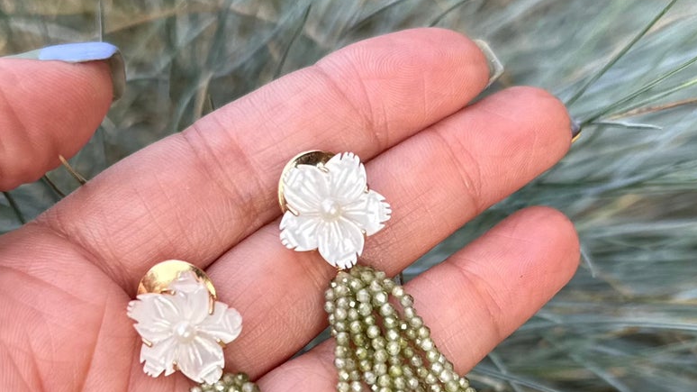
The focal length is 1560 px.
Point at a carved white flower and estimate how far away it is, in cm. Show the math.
Pixel: (331, 209)
Endpoints: (297, 250), (364, 164)
Span in the image = sqrt((364 - 297)**2 + (250 - 164)**2) = 109 px
Physical span ~ 1.6 cm
Distance from the camera = focal length * physical span / span in the image = 1560 * 1.6 / 109 = 22.9 cm
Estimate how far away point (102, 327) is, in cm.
22.5
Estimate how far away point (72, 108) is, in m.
0.216
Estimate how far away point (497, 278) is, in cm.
23.7
